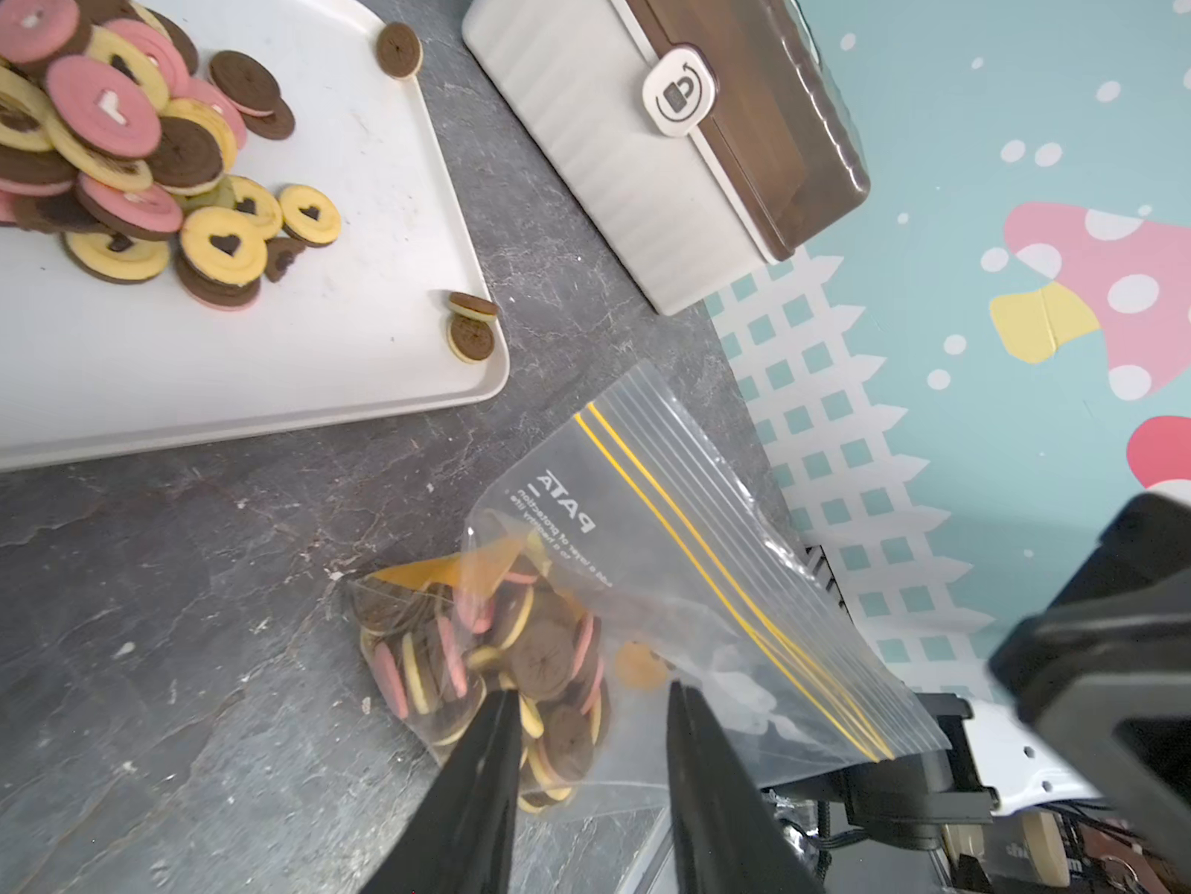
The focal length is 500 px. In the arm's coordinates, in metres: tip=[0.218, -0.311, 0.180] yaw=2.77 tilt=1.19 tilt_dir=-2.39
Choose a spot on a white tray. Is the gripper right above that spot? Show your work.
White tray: pixel (28, 364)
Spot straight below the gripper: (278, 731)
Gap right in the image ~ -0.111 m
Gap up in the image ~ 0.104 m
Image right, in the arm's axes = (cos(yaw), sin(yaw)) = (cos(2.77), sin(2.77)) = (-0.932, 0.363)
Image up, in the arm's axes = (-sin(yaw), cos(yaw)) = (-0.363, -0.932)
Move = gap right * image right + gap up * image up = -0.111 * (-0.932, 0.363) + 0.104 * (-0.363, -0.932) = (0.066, -0.137) m
Target = tip + move = (0.218, -0.311) + (0.066, -0.137) = (0.284, -0.448) m
Length of the move = sqrt(0.066**2 + (-0.137)**2) = 0.152 m
Lined up (within 0.02 m)? 0.152 >= 0.02, so no
